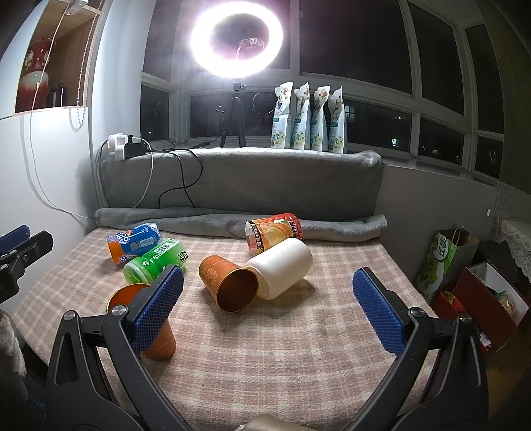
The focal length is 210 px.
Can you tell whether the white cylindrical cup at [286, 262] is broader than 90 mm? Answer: Nope.
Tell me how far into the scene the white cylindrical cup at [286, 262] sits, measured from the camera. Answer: 298 mm.
